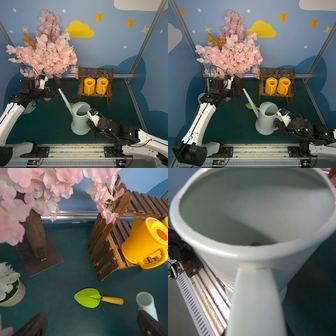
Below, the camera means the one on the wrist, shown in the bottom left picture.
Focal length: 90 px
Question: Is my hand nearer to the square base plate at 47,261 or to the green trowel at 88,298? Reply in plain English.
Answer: If you compare the square base plate at 47,261 and the green trowel at 88,298, the one nearest the gripper jaws is the green trowel.

